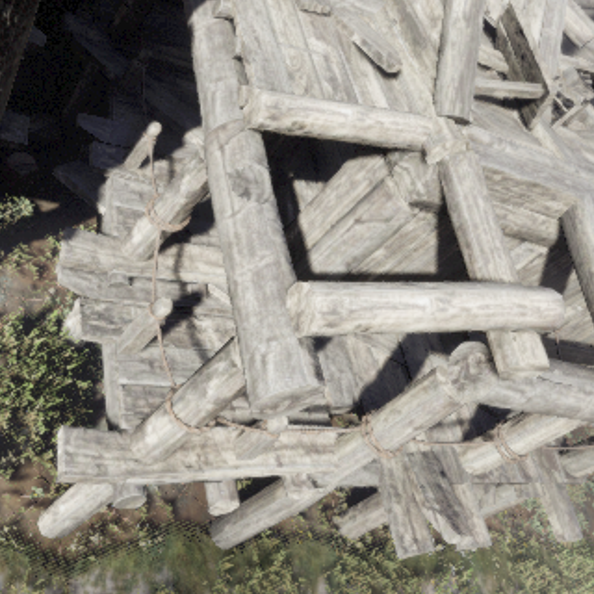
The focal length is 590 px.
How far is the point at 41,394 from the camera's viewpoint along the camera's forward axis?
785 cm

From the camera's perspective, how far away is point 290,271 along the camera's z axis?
16.8ft

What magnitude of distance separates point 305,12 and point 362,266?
3.31 meters

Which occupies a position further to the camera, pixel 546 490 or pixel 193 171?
pixel 546 490

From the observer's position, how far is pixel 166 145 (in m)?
8.46

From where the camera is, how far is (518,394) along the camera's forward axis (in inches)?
247

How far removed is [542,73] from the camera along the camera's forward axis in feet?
26.1

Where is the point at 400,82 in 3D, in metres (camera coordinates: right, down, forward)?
(1.22, -2.61, 7.05)

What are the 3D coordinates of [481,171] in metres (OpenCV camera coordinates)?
(1.97, -1.38, 6.52)

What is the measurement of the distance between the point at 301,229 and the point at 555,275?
12.8 feet

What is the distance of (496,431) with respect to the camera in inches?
323

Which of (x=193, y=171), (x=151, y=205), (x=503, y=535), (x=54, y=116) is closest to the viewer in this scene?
(x=193, y=171)

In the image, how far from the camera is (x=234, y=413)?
6.89 metres

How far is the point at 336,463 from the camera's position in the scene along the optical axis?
7.05m

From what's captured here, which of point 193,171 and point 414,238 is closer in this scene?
point 193,171

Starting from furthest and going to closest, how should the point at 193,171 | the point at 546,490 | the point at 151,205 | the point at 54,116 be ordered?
1. the point at 54,116
2. the point at 546,490
3. the point at 151,205
4. the point at 193,171

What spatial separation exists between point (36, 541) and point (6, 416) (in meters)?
1.55

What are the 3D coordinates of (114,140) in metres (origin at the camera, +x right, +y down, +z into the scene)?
(-2.60, -2.23, 8.00)

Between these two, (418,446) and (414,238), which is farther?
(418,446)

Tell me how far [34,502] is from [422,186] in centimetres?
618

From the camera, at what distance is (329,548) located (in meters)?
9.80

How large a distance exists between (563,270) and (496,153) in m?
2.86

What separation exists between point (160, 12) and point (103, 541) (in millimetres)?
8749
